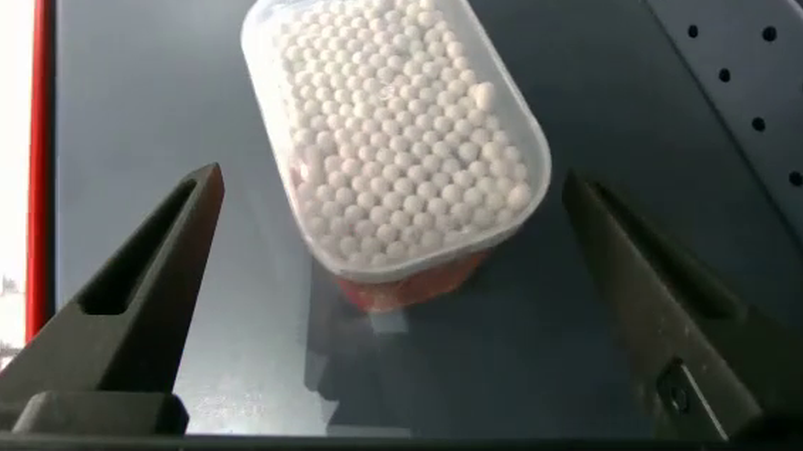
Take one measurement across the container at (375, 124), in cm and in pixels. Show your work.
Physical size ~ 6.6 cm
Edge pixels: (276, 156), (512, 81)
Size in pixels = sqrt((512 - 276)**2 + (156 - 81)**2) = 248 px
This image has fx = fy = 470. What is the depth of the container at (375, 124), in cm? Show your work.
Distance = focal length * physical size / size in pixels = 470 * 6.6 / 248 = 12.5 cm
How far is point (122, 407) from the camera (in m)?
0.06
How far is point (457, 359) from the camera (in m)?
0.17
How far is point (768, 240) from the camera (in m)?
0.18
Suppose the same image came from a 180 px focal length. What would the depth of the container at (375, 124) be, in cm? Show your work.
Distance = focal length * physical size / size in pixels = 180 * 6.6 / 248 = 4.8 cm
